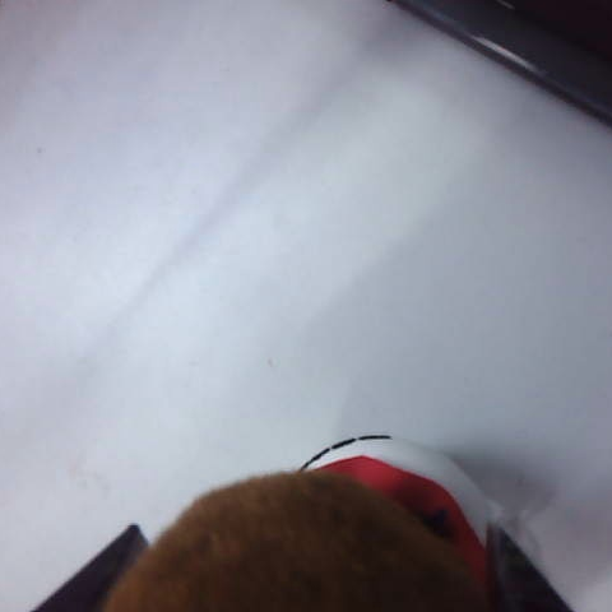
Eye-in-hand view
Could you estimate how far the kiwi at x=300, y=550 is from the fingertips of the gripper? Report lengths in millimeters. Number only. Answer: 23
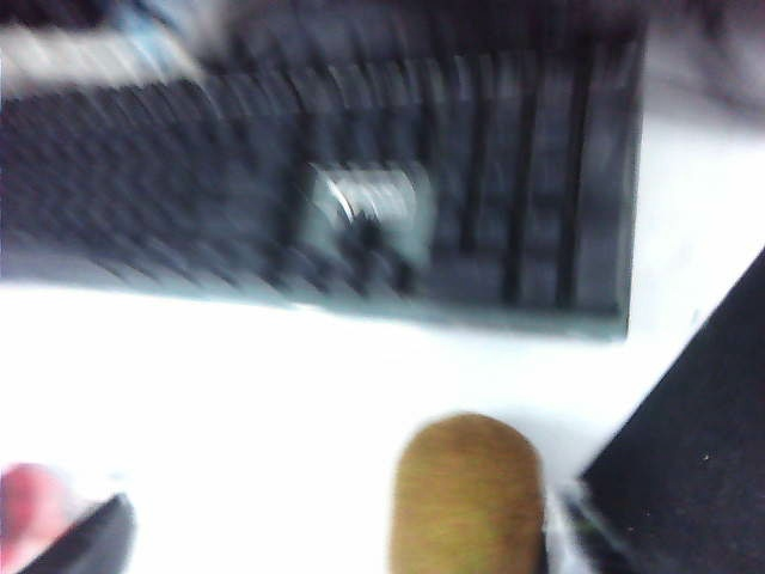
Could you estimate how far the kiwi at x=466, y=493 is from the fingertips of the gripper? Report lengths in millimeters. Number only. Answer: 90
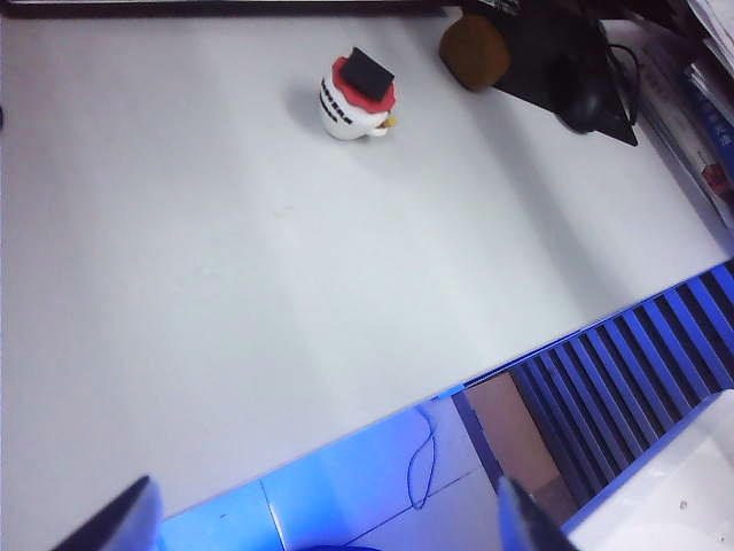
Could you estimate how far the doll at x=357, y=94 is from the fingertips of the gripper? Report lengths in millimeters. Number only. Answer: 317
